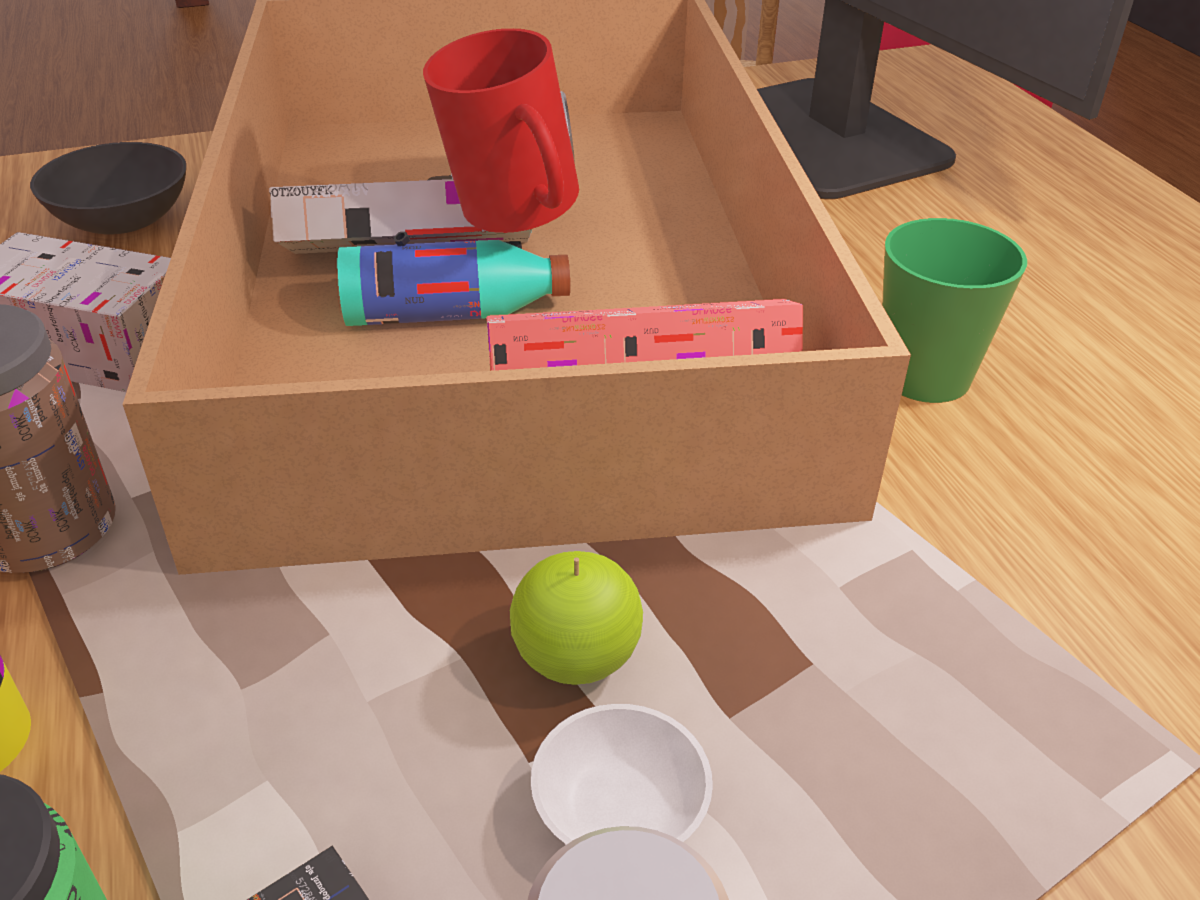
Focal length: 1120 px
Between the monitor at (975, 31) and the mug at (503, 128), which is at greater depth?
Answer: the monitor
How far away does the spot at pixel (648, 863) sit from the point where this was shot?
Answer: 36 centimetres
The bowl at (621, 774) and the cup at (946, 311): which one is nearer to the camera?
Answer: the bowl
Let me know the depth of the spot at pixel (170, 550).
Answer: 64 centimetres
When you look at this photo, can you tell me which of the two, the spot at pixel (592, 570) or the spot at pixel (425, 57), is positioned farther away from the camera that took it?
Answer: the spot at pixel (425, 57)
Camera distance of the spot at pixel (448, 175)?
Answer: 98 centimetres
